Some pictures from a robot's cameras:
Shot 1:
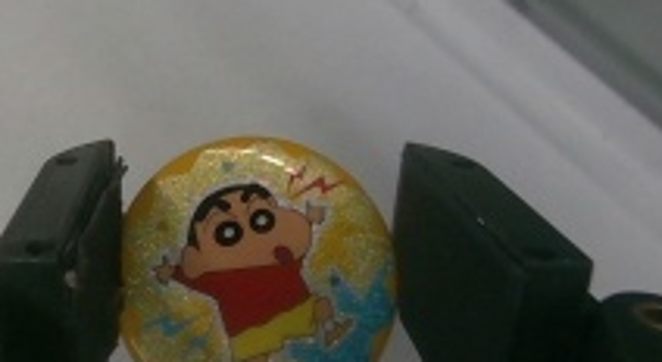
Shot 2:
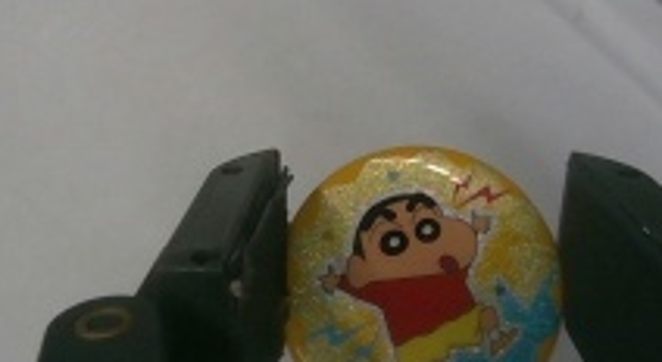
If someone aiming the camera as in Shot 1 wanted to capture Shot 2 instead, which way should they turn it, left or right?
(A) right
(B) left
B
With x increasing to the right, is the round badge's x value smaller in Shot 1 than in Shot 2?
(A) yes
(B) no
A
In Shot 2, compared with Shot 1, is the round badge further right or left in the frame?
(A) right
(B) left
A
